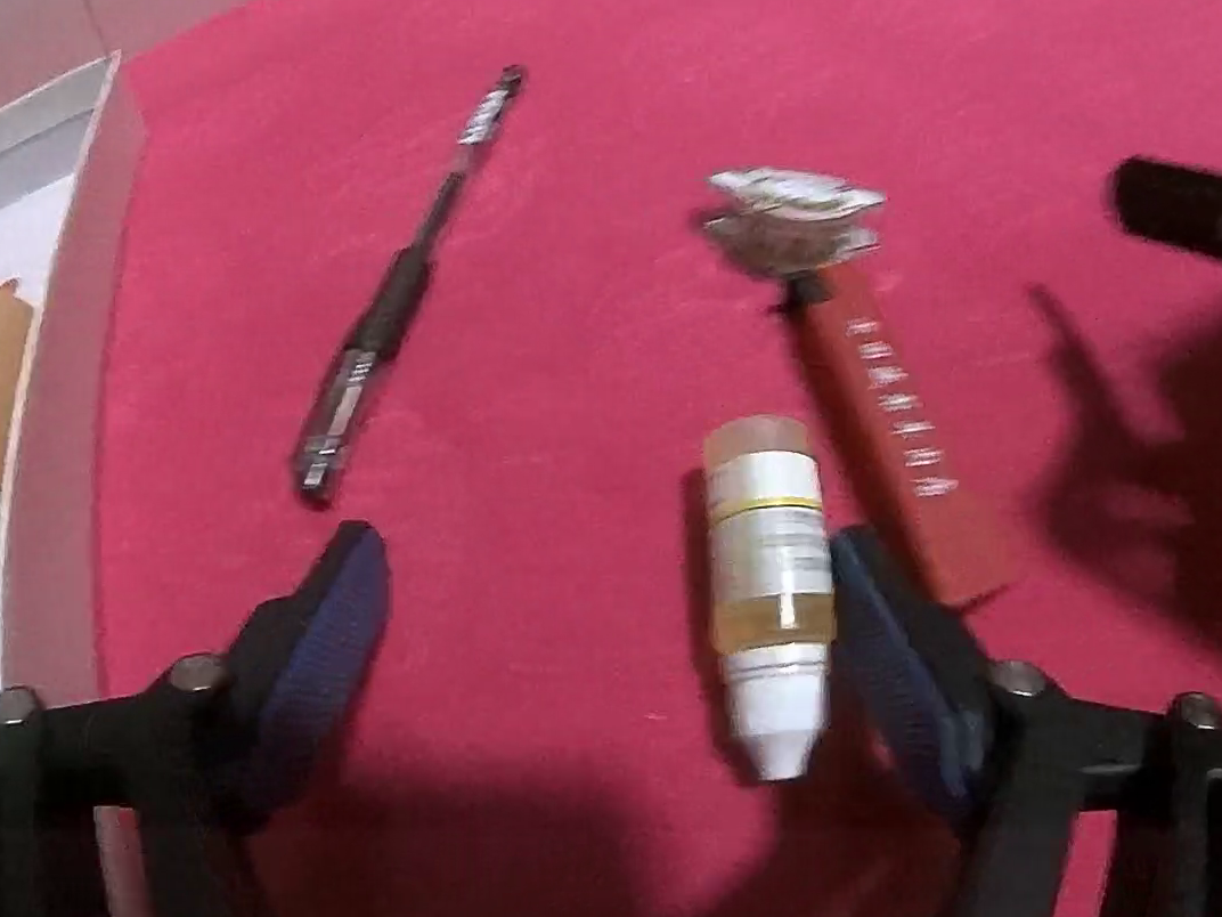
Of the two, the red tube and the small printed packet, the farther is the small printed packet.
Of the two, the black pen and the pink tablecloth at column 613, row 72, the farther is the pink tablecloth.
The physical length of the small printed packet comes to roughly five centimetres.
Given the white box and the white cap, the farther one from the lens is the white box.
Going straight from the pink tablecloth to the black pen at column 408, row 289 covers eleven centimetres.
